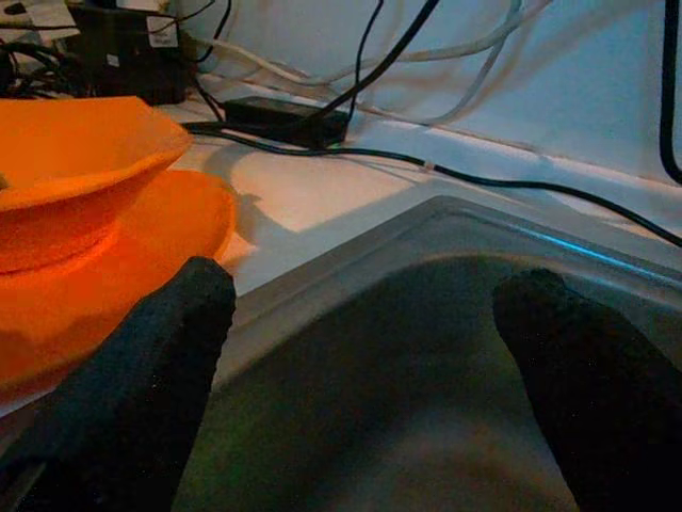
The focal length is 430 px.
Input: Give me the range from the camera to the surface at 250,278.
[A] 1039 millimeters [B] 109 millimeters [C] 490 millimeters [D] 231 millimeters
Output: D
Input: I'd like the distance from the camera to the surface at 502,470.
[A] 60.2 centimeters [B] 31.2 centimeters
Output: B
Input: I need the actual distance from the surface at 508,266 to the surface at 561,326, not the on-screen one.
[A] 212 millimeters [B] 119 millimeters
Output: A
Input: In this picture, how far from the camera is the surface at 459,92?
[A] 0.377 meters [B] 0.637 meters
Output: A
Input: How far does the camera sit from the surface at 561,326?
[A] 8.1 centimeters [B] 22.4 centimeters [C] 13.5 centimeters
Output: A
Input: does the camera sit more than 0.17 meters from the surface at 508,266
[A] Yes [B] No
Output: A
